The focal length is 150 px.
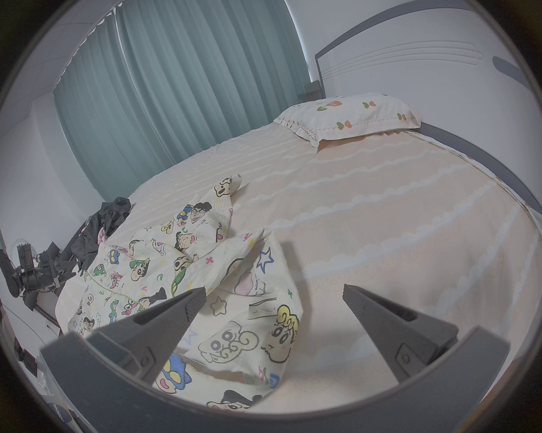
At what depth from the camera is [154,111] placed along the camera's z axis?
1.041 m

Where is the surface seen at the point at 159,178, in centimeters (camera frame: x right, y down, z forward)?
(-88.0, -30.3, 95.9)

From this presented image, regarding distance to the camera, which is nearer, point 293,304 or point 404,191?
point 293,304

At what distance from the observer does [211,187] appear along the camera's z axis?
38.3 cm

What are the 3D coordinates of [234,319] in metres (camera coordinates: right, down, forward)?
(-0.034, 0.094, 0.115)

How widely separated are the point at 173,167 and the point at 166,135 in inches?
21.39

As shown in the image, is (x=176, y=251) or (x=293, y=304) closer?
(x=293, y=304)

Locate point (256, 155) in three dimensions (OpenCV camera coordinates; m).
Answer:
(-0.049, -0.210, 0.471)

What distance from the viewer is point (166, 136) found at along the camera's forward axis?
124.3 centimetres

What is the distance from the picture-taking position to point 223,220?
0.760ft

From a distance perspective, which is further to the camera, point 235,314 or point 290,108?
point 290,108

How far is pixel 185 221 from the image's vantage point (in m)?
0.272

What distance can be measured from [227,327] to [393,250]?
0.574 feet

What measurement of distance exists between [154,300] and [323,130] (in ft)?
1.567

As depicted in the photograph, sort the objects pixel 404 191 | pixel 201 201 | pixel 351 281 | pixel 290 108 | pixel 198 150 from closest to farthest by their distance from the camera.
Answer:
pixel 351 281 → pixel 404 191 → pixel 201 201 → pixel 290 108 → pixel 198 150

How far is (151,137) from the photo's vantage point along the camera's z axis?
3.965 ft

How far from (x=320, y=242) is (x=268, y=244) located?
59 mm

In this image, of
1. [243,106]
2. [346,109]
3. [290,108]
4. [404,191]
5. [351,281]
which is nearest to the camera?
[351,281]

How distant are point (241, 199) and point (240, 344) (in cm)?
23.5

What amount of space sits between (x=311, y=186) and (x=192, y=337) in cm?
26.4

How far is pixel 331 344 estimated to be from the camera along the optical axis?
84 millimetres

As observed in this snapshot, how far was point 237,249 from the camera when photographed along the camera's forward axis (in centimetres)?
13.7

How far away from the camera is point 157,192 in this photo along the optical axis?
0.621 metres
